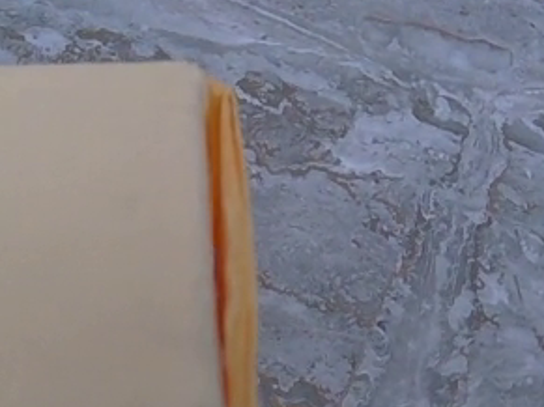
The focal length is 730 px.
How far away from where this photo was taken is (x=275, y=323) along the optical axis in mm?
263

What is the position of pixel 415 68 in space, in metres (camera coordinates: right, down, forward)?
(0.062, -0.058, 0.331)

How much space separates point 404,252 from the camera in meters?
0.288

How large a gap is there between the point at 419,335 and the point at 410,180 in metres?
0.065

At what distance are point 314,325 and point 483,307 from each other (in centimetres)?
6.8

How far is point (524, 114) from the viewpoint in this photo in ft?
1.090

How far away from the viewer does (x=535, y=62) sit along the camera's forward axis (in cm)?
34.7

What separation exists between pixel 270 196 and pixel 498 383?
109 millimetres

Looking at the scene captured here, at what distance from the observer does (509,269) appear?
0.295m

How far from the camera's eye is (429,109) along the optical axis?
32.2cm

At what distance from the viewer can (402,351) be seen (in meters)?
0.270

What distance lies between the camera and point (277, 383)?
0.253m

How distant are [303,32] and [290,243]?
0.101 meters

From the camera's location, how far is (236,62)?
12.25 inches

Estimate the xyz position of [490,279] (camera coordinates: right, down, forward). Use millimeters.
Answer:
(84, 30, 291)

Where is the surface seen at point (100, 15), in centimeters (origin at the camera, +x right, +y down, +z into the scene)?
(-7.2, -7.8, 30.7)

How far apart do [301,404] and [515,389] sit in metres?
0.081

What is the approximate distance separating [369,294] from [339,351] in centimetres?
2.6
